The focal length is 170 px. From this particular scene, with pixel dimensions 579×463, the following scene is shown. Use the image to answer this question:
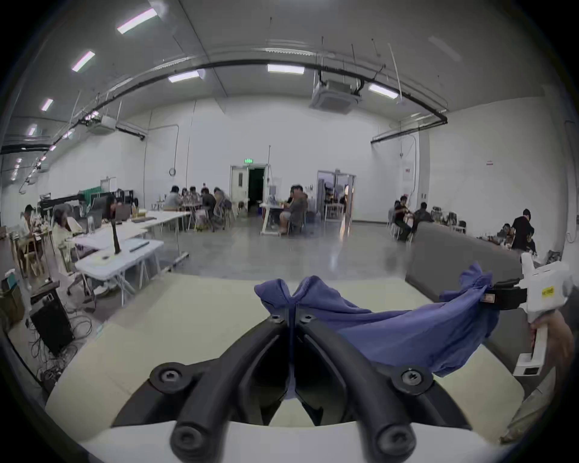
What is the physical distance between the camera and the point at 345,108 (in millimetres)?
3275

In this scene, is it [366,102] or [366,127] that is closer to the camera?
[366,102]

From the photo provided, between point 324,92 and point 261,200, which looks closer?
point 324,92

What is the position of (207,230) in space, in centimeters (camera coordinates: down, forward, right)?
(-4.9, 438.0, -226.6)

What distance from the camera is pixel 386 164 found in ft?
22.188

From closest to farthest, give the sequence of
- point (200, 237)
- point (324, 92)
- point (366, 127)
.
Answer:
1. point (324, 92)
2. point (200, 237)
3. point (366, 127)

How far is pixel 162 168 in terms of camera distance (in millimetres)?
5838

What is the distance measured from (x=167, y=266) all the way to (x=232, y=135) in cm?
593.5

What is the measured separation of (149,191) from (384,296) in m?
8.891

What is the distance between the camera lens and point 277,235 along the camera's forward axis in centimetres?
440.3

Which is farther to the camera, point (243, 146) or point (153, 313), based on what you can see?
point (243, 146)

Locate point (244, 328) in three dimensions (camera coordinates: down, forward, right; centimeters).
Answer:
(45.1, 70.4, -21.0)

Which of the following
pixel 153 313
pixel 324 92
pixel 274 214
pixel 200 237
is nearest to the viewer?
pixel 153 313

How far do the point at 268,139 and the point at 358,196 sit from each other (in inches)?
177.69

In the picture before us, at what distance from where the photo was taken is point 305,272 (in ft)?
8.261

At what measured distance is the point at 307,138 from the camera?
20.618ft

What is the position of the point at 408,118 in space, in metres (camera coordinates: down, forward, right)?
(-5.110, 5.372, 5.318)

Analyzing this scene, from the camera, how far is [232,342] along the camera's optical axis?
0.613 meters

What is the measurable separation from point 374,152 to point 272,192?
4.948 meters

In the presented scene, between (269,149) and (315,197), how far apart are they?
8.837 ft

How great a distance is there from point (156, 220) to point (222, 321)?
1.759m

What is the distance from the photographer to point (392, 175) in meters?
6.894

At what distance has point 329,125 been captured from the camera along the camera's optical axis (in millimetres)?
6204
